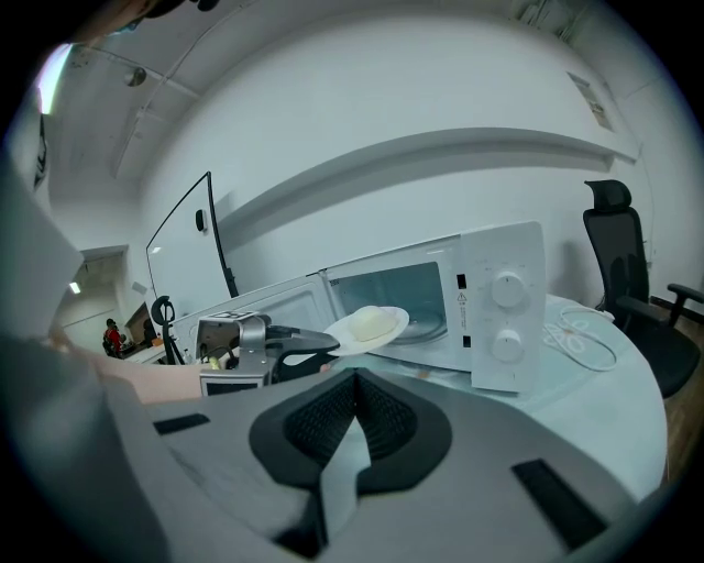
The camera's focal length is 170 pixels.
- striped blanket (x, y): Not found
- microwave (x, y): x=495, y=298
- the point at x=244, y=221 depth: 965 mm
